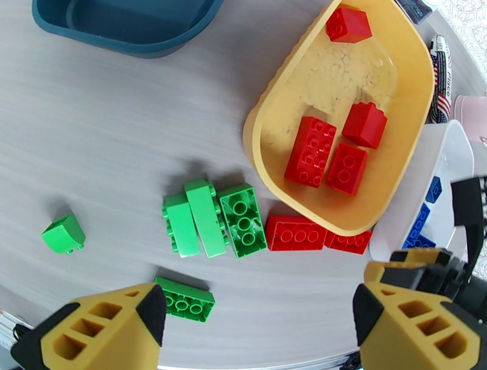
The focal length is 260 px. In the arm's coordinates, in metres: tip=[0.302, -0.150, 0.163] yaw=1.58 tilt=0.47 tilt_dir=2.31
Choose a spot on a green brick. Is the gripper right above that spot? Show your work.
Green brick: pixel (239, 201)
Spot straight below the gripper: (198, 214)
Gap right in the image: about 0.038 m
Gap up in the image: about 0.006 m
Image right, in the arm's axes = (cos(yaw), sin(yaw)) = (cos(1.58), sin(1.58)) = (-0.009, 1.000)
Image up, in the arm's axes = (-sin(yaw), cos(yaw)) = (-1.000, -0.009)
Move = gap right * image right + gap up * image up = 0.038 * (-0.009, 1.000) + 0.006 * (-1.000, -0.009) = (-0.006, 0.038) m
New position = tip + move = (0.302, -0.150) + (-0.006, 0.038) = (0.296, -0.112) m
Length of the move = sqrt((-0.006)^2 + 0.038^2) = 0.038 m
Lined up (within 0.02 m)? 0.038 >= 0.02, so no
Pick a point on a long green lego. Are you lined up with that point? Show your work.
Long green lego: pixel (200, 191)
Spot straight below the gripper: (198, 214)
Gap right in the image: about 0.002 m
Gap up in the image: about 0.018 m
Image right, in the arm's axes = (cos(yaw), sin(yaw)) = (cos(1.58), sin(1.58)) = (-0.009, 1.000)
Image up, in the arm's axes = (-sin(yaw), cos(yaw)) = (-1.000, -0.009)
Move = gap right * image right + gap up * image up = 0.002 * (-0.009, 1.000) + 0.018 * (-1.000, -0.009) = (-0.018, 0.002) m
New position = tip + move = (0.302, -0.150) + (-0.018, 0.002) = (0.284, -0.148) m
Length of the move = sqrt((-0.018)^2 + 0.002^2) = 0.018 m
Lined up (within 0.02 m)? 0.018 < 0.02, so yes
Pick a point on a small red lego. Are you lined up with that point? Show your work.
Small red lego: pixel (313, 142)
Spot straight below the gripper: (198, 214)
Gap right in the image: about 0.110 m
Gap up in the image: about 0.057 m
Image right, in the arm's axes = (cos(yaw), sin(yaw)) = (cos(1.58), sin(1.58)) = (-0.009, 1.000)
Image up, in the arm's axes = (-sin(yaw), cos(yaw)) = (-1.000, -0.009)
Move = gap right * image right + gap up * image up = 0.110 * (-0.009, 1.000) + 0.057 * (-1.000, -0.009) = (-0.058, 0.109) m
New position = tip + move = (0.302, -0.150) + (-0.058, 0.109) = (0.244, -0.041) m
Length of the move = sqrt((-0.058)^2 + 0.109^2) = 0.123 m
Lined up (within 0.02 m)? 0.123 >= 0.02, so no
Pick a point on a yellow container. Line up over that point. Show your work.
Yellow container: pixel (325, 76)
Spot straight below the gripper: (198, 214)
Gap right in the image: about 0.137 m
Gap up in the image: about 0.128 m
Image right, in the arm's axes = (cos(yaw), sin(yaw)) = (cos(1.58), sin(1.58)) = (-0.009, 1.000)
Image up, in the arm's axes = (-sin(yaw), cos(yaw)) = (-1.000, -0.009)
Move = gap right * image right + gap up * image up = 0.137 * (-0.009, 1.000) + 0.128 * (-1.000, -0.009) = (-0.129, 0.136) m
New position = tip + move = (0.302, -0.150) + (-0.129, 0.136) = (0.173, -0.014) m
Length of the move = sqrt((-0.129)^2 + 0.136^2) = 0.187 m
Lined up before the move (within 0.02 m)? 0.187 >= 0.02, so no
